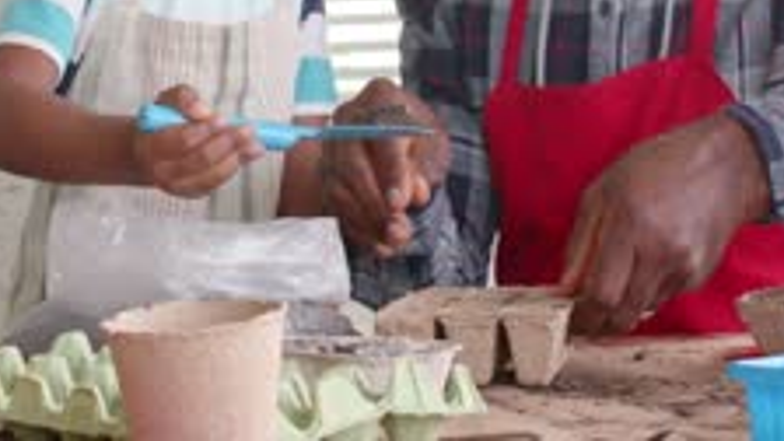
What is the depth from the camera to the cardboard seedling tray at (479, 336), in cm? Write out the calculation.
Edges: (375, 329), (568, 334)
Actual span parallel to the image plane ≈ 10.1 cm
Span in pixels = √((568 − 375)² + (334 − 329)²) = 193 px
Focal length ≈ 3320 px
Distance = focal length × actual span ÷ span in pixels = 3320 × 10.1 ÷ 193 = 173.7 cm
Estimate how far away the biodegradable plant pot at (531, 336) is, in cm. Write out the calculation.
Edges: (535, 297), (535, 387)
Actual span parallel to the image plane ≈ 4.7 cm
Span in pixels = 387 − 297 = 90 px
Distance = focal length × actual span ÷ span in pixels = 3320 × 4.7 ÷ 90 = 173.4 cm
